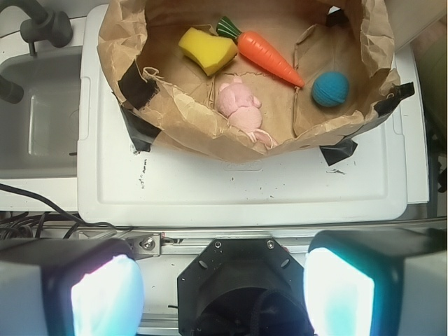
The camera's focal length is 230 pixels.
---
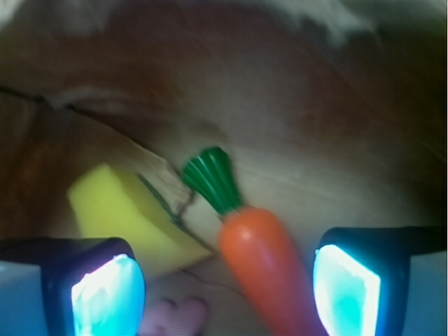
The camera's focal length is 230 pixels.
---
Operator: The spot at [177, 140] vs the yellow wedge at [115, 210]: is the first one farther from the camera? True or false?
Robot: true
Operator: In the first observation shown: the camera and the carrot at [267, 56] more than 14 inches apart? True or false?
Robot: false
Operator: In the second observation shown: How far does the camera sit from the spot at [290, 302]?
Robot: approx. 3.5 inches
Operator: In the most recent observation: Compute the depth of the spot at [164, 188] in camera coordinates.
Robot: approx. 4.8 inches
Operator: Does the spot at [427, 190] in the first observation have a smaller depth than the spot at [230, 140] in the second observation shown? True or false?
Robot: false
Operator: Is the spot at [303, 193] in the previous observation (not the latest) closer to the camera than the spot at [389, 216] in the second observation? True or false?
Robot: false
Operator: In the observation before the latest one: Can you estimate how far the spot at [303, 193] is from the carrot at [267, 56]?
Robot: approx. 6.7 inches
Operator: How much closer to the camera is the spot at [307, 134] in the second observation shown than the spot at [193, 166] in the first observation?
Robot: 7.2 inches
